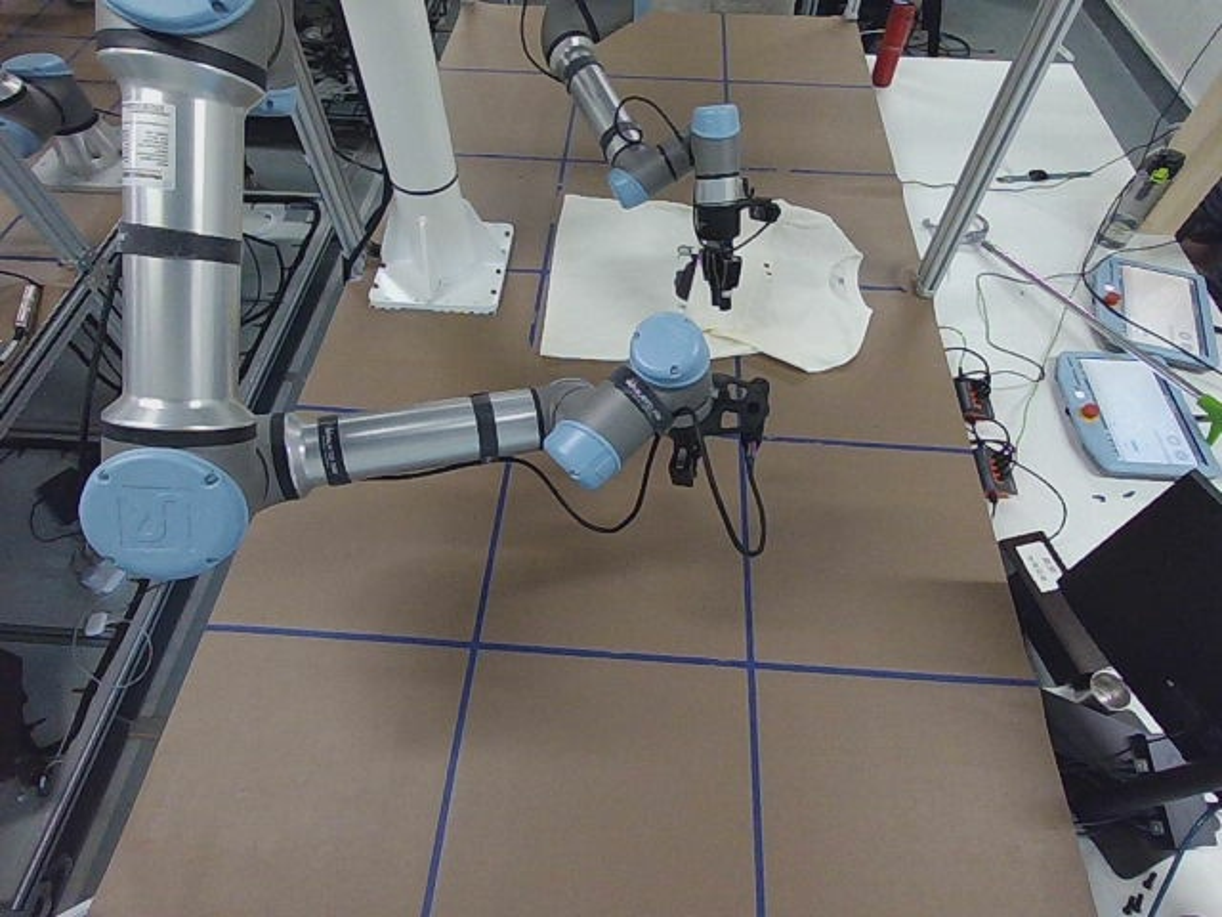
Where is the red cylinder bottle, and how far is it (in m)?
(898, 31), 1.988 m
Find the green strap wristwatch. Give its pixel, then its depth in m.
(1033, 174), 1.870 m
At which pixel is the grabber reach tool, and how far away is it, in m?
(1211, 411), 1.313 m
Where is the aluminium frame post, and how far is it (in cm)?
(1051, 33), 101.1 cm
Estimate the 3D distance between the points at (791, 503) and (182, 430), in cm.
88.4
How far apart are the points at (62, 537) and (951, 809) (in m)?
2.220
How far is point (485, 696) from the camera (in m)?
0.983
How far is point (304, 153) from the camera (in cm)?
125.5
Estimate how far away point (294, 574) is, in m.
1.089
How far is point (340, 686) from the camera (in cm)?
99.0
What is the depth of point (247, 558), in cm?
110.1
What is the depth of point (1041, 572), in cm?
113.3
